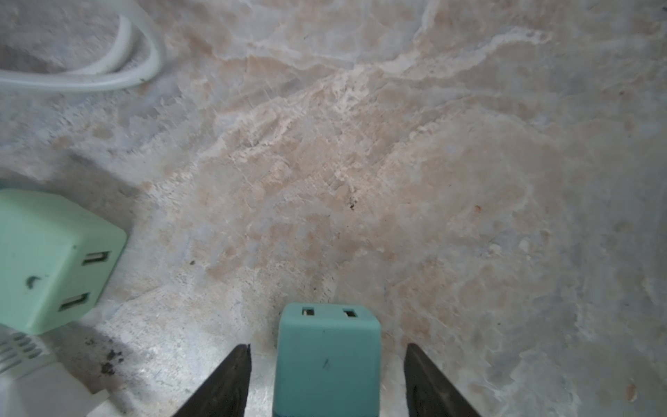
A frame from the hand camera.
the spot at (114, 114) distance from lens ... 4.3 in
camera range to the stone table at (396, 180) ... 4.6 in
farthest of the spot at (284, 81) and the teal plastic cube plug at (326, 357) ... The spot at (284, 81)
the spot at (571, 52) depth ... 4.9 in
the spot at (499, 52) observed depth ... 4.8 in
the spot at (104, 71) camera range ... 4.1 in
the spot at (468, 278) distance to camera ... 4.7 in
